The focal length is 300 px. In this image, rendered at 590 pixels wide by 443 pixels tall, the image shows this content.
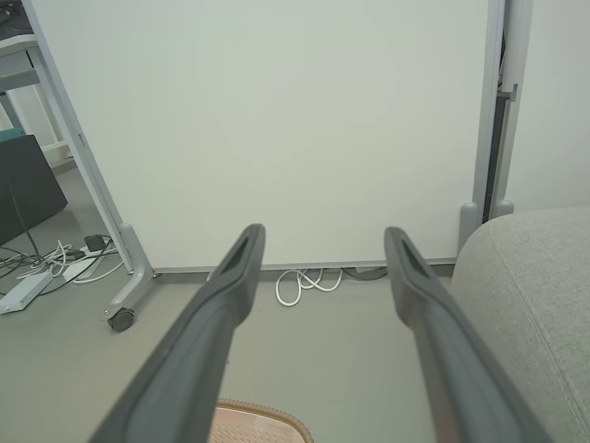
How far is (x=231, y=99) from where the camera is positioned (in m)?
0.700

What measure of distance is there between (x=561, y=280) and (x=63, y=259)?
1602mm

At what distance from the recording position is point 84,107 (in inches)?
31.12

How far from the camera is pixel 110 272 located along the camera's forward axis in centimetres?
120.2

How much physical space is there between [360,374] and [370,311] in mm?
184

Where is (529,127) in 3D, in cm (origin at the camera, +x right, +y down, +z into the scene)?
(50.2, -20.2, 58.6)

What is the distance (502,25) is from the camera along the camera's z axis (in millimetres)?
517

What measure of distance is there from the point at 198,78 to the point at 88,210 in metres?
1.678

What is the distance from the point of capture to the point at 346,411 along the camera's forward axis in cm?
56.4

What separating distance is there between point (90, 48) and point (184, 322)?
0.884 meters

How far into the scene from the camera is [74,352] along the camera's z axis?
850mm

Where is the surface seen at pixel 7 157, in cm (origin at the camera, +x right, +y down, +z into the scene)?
(-156.7, -35.0, 172.5)

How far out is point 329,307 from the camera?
0.817 meters

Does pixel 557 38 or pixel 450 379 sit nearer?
pixel 450 379

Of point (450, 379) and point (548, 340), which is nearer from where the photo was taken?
point (450, 379)

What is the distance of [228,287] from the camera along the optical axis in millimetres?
83

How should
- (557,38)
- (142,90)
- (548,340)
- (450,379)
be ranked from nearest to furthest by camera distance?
(450,379), (548,340), (557,38), (142,90)

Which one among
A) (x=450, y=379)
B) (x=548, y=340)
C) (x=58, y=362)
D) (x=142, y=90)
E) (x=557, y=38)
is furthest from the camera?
(x=58, y=362)

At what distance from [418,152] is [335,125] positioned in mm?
201

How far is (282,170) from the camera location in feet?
2.485

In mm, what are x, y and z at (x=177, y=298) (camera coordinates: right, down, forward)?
(-364, 241, 978)

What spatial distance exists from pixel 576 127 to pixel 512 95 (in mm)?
160

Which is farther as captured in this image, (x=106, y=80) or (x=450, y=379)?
(x=106, y=80)
